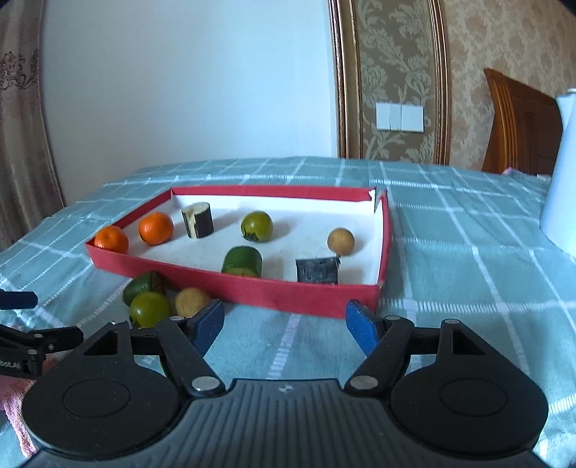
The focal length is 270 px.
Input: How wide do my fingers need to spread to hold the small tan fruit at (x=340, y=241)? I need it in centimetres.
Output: ~2.7 centimetres
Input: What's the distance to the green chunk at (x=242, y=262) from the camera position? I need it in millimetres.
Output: ~210 millimetres
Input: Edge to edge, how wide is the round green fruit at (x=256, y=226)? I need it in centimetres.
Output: ~3.4 centimetres
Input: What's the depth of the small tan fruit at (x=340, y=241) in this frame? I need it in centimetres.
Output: ~24.5 centimetres
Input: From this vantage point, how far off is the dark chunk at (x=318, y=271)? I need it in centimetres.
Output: ~18.7 centimetres
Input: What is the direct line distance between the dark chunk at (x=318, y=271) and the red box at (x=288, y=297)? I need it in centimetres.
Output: ~2.8 centimetres
